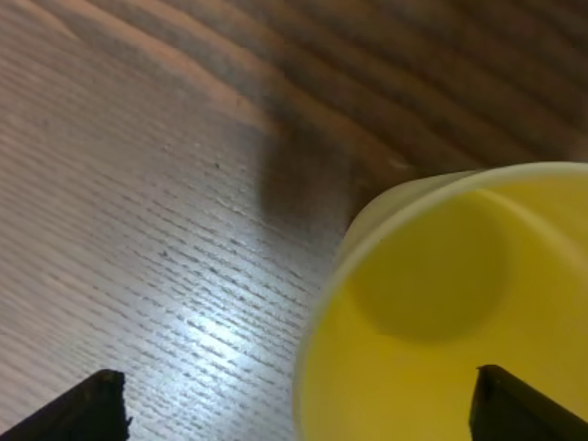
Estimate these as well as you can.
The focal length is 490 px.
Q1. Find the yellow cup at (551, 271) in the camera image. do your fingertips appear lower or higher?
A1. lower

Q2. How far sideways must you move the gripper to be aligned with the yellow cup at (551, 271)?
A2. 7.9 centimetres right

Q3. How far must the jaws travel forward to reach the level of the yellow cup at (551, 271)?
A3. 5.2 centimetres

